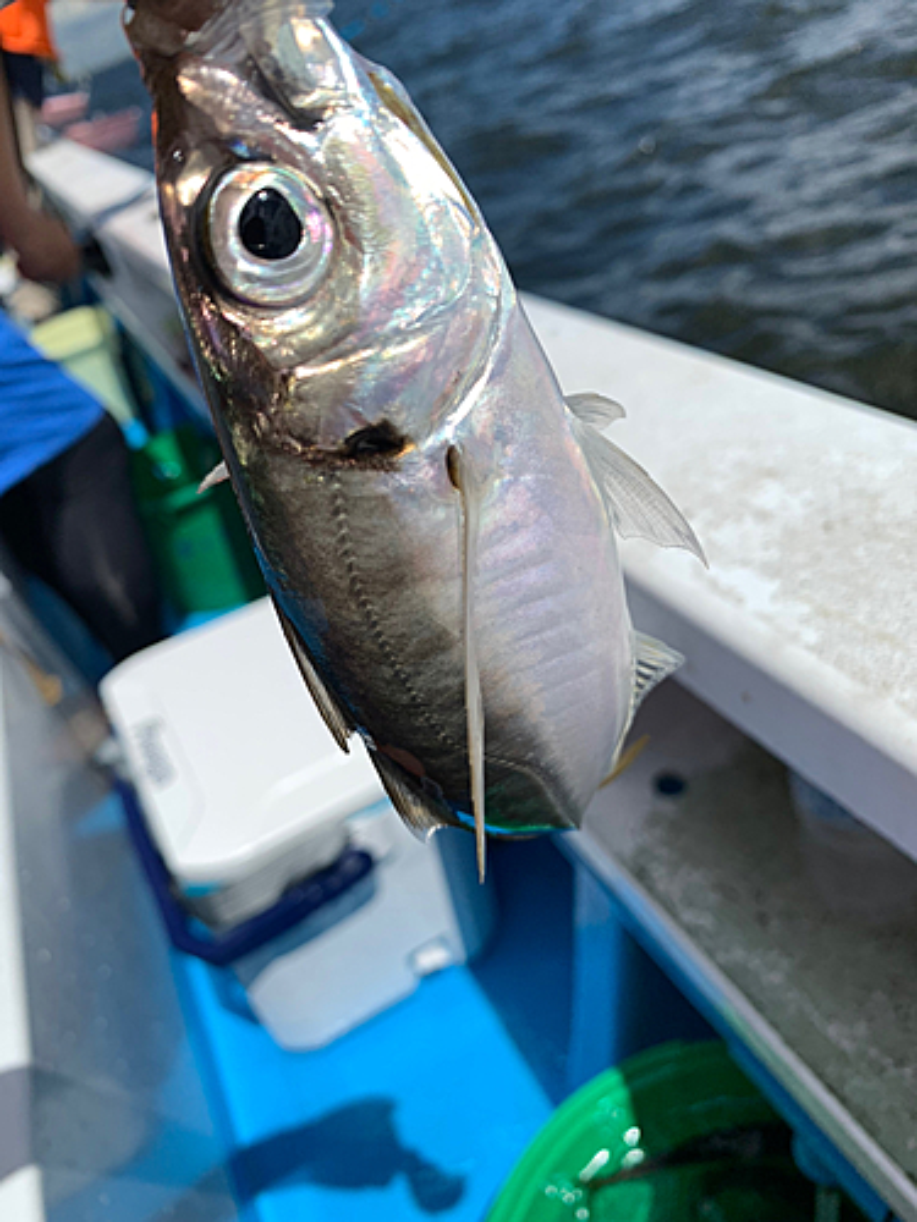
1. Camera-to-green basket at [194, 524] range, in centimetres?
184.2 centimeters.
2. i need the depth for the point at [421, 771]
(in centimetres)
76.3 centimeters.
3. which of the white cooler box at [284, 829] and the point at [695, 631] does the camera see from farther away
The white cooler box at [284, 829].
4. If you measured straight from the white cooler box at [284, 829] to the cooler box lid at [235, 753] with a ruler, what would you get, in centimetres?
10.0 centimeters.
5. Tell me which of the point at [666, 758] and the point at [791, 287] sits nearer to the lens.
The point at [666, 758].
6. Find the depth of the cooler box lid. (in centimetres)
121.9 centimeters.
